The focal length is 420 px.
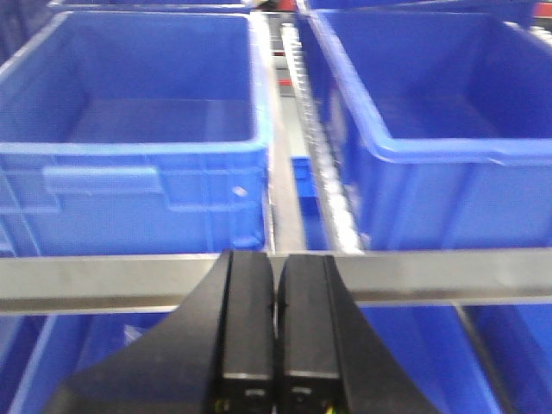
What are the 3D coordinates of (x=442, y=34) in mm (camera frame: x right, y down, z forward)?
(326, -281, 786)

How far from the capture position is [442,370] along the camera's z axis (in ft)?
2.820

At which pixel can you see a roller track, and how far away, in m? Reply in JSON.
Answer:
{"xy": [332, 190], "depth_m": 0.631}

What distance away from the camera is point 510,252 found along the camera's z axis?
518 millimetres

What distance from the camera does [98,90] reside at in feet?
2.503

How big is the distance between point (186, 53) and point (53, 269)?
423 mm

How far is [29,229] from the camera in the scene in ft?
1.491

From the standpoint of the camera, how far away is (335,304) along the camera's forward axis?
9.5 cm

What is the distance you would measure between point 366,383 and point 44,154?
0.394m

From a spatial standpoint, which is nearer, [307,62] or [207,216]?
[207,216]

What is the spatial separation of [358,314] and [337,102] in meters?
0.529

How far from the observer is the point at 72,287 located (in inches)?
19.68

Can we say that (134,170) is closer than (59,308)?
Yes

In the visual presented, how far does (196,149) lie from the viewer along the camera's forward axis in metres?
0.407

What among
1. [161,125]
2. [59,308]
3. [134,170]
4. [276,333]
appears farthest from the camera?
[161,125]

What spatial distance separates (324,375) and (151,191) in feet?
1.241

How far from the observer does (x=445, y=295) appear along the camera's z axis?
541 millimetres

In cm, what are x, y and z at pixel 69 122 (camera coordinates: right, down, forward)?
(-31.5, -10.7, 69.4)
